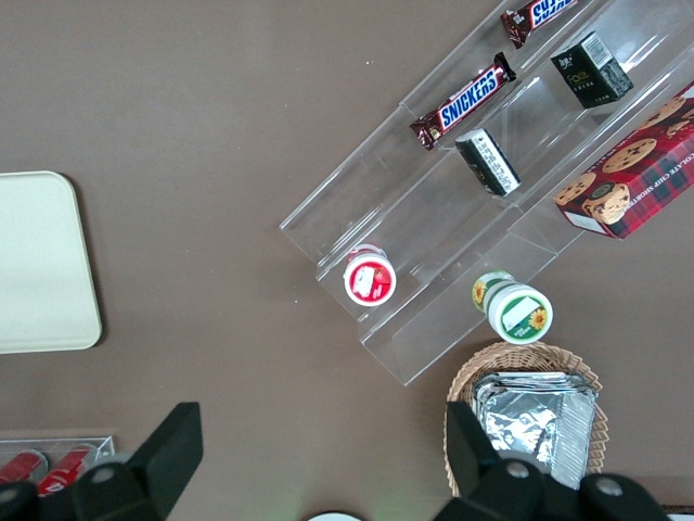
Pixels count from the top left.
[INFO] depth reading for the spot at pixel (171, 243): 59 centimeters
[INFO] sensor-to-spot at pixel (405, 232) distance: 59 centimeters
[INFO] the spot at pixel (239, 403) to the spot at pixel (175, 174) dist: 34 centimeters
[INFO] measured depth of the spot at pixel (376, 455): 67 centimeters
[INFO] the spot at pixel (239, 403) range from camera: 65 centimeters
